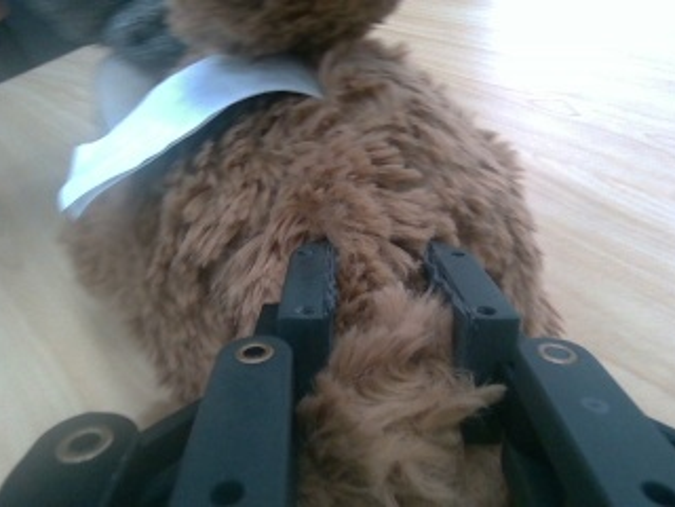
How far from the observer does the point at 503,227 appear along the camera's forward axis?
0.358 feet

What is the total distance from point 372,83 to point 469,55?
0.262m

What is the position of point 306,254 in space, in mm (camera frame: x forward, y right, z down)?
(93, -6, 0)

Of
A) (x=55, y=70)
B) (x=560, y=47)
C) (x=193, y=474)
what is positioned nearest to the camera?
(x=193, y=474)

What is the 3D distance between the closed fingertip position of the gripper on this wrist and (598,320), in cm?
11.8

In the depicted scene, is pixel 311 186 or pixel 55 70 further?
pixel 55 70

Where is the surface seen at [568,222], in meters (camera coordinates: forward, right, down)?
(0.217, 0.110, -0.015)

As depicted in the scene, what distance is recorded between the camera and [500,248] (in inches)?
4.26

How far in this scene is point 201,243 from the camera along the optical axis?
11.0cm

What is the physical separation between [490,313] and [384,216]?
33mm

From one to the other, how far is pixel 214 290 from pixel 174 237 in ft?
0.068

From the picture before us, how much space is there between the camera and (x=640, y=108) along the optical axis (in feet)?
0.888

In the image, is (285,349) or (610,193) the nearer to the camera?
(285,349)

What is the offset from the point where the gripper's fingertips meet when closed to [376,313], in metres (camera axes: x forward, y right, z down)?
(-0.027, -0.002, 0.003)

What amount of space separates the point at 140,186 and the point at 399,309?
0.323 ft

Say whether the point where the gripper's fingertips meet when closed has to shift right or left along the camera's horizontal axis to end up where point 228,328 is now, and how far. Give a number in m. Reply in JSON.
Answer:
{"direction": "left", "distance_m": 0.033}

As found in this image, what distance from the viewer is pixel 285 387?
62 mm

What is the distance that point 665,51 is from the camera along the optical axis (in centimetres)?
31.1

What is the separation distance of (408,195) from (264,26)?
6.3 centimetres

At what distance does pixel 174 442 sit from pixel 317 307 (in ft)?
0.096

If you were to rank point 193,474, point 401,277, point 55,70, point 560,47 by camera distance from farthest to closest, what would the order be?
point 55,70 > point 560,47 > point 401,277 > point 193,474

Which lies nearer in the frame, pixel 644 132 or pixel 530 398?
pixel 530 398

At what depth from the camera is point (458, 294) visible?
82mm

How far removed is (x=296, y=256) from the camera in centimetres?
9.2

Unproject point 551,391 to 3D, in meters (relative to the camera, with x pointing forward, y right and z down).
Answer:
(0.062, 0.029, 0.019)

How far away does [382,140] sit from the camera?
0.364 ft

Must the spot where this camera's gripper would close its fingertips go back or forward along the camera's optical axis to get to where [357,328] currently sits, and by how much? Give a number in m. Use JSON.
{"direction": "back", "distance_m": 0.028}
